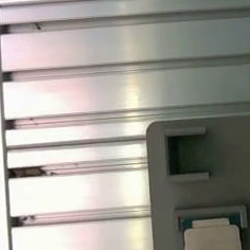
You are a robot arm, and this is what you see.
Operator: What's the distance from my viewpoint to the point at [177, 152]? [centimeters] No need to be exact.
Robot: 33 cm.
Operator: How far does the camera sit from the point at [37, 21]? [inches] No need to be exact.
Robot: 15 in.
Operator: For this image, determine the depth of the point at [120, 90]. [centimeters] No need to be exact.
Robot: 35 cm.
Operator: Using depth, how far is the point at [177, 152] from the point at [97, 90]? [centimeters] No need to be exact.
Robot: 8 cm.
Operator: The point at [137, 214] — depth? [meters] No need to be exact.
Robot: 0.34 m.
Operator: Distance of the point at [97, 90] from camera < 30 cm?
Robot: No.
